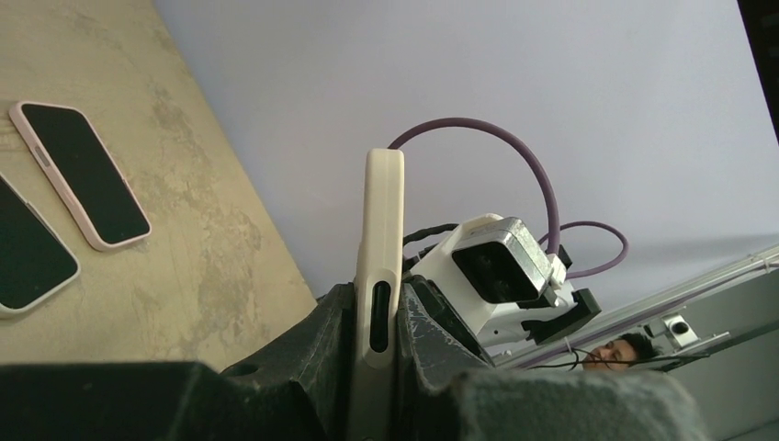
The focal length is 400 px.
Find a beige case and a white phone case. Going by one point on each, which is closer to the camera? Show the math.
Beige case: at (379, 257), depth ≈ 11.1 cm
White phone case: at (101, 245), depth ≈ 36.5 cm
Compare the depths: 11.1 < 36.5
Closer: beige case
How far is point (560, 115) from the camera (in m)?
0.730
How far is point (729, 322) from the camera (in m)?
0.771
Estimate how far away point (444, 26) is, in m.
0.708
